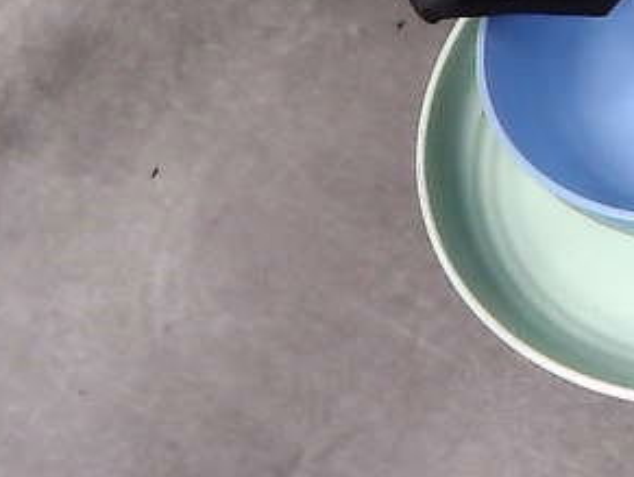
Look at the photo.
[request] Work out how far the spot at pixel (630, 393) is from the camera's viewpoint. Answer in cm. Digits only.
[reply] 28.5
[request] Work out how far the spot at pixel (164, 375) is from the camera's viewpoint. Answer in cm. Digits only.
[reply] 38.8
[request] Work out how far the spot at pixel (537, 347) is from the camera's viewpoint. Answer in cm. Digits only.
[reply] 30.8
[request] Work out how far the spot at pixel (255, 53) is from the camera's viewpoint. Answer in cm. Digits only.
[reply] 43.6
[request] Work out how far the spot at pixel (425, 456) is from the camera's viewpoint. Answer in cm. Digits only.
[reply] 32.5
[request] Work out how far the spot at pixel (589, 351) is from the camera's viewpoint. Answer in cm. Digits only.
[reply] 31.2
